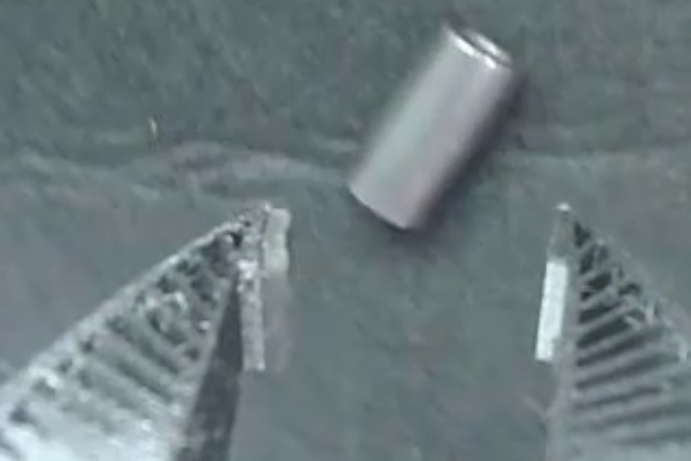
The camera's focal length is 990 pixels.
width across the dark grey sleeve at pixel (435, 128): 1.8 centimeters.
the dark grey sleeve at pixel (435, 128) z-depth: 17.6 centimeters.
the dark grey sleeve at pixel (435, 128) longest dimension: 3.7 centimeters.
